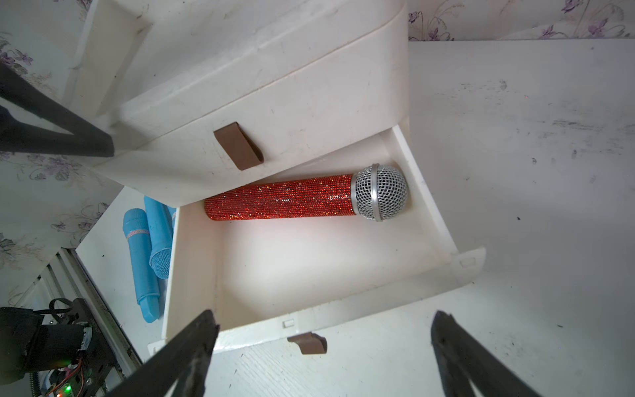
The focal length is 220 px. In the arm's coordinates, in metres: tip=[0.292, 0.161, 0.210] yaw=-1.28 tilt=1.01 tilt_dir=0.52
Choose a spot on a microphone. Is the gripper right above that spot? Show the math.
Microphone: pixel (369, 193)
Where the gripper would land: (378, 329)
Error right in the picture ≈ 0.019 m (measured in the arm's xy plane; from this camera angle, the point appears left of the landing spot)
Error up in the picture ≈ 0.097 m
Picture right, in the arm's axes = (cos(yaw), sin(yaw)) = (cos(-1.28), sin(-1.28)) = (0.287, -0.958)
Picture up, in the arm's axes = (-sin(yaw), cos(yaw)) = (0.958, 0.287)
Move = error right × picture right + error up × picture up = 0.019 × (0.287, -0.958) + 0.097 × (0.958, 0.287) = (0.098, 0.010) m
Goal = tip + move = (0.292, 0.161) + (0.098, 0.010) = (0.390, 0.171) m
Length of the move = √(0.098² + 0.010²) = 0.099 m
Lined up (within 0.02 m)? 0.099 ≥ 0.02, so no
